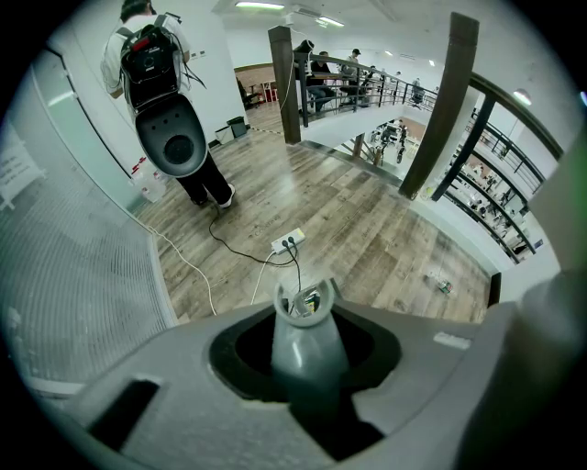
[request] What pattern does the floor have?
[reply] Wood-grain planks
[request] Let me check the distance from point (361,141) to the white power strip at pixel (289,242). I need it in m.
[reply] It's about 3.30 m.
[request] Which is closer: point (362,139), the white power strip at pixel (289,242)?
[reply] The white power strip at pixel (289,242) sits closer.
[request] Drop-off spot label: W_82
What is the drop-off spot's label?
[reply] W_82
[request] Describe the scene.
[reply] A fisheye view shows an indoor upper level with a wood-look floor, where a person wearing a backpack stands on the left facing away. A power strip with cables lies on the floor, and a railing on the right overlooks a lower level. More people are visible in the background.
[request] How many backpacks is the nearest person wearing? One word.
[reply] One
